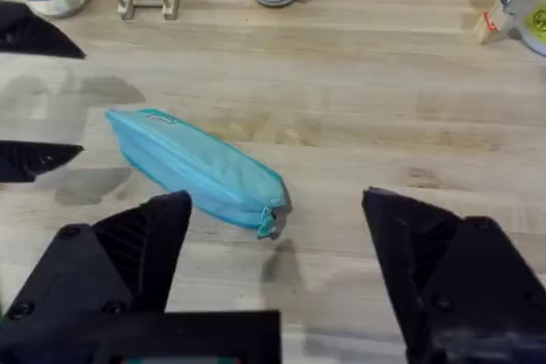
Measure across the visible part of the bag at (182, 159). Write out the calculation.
Actual size ≈ 21.1 cm
Edges: (109, 120), (274, 209)
Size in the image = √((274 − 109)² + (209 − 120)²) = 187 px
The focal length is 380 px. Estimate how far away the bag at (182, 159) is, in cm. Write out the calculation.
Depth = focal length × actual size ÷ size in the image = 380 × 21.1 ÷ 187 = 42.9 cm
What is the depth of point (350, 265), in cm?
44.5
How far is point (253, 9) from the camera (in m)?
0.564
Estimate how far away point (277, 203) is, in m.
0.412
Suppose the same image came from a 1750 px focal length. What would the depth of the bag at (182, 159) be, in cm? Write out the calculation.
Depth = focal length × actual size ÷ size in the image = 1750 × 21.1 ÷ 187 = 197.5 cm
